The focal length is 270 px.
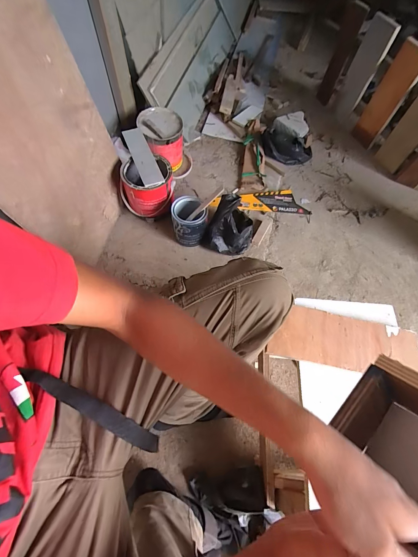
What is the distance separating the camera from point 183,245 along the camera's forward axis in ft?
2.90

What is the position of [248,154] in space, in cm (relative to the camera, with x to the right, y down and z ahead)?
(15.4, -48.5, 103.6)

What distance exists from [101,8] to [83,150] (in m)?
0.36

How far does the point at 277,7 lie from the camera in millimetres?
1615

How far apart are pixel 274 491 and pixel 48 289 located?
596 mm

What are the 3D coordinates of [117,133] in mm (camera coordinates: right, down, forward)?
(-326, -519, 961)

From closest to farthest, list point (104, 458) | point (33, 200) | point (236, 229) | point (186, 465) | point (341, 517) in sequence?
point (341, 517)
point (104, 458)
point (33, 200)
point (186, 465)
point (236, 229)

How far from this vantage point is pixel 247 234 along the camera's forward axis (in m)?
0.83

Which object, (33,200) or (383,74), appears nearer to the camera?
(33,200)

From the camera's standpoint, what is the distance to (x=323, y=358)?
518 millimetres

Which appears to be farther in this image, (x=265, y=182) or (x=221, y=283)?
(x=265, y=182)

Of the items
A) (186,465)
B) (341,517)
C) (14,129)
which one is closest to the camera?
(341,517)

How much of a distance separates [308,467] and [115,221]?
2.796 feet

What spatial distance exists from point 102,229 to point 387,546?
2.823 feet

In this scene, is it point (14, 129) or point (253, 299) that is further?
point (14, 129)

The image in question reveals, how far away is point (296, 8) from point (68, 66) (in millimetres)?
1761

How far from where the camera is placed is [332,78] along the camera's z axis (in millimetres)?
1187

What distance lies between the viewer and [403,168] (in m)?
1.01

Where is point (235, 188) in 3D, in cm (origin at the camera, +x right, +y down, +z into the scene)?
(9.9, -33.7, 99.9)

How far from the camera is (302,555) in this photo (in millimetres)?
280

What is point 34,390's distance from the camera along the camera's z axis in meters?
0.35

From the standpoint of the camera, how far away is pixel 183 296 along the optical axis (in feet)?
1.33

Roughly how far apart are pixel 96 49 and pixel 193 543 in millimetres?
1207
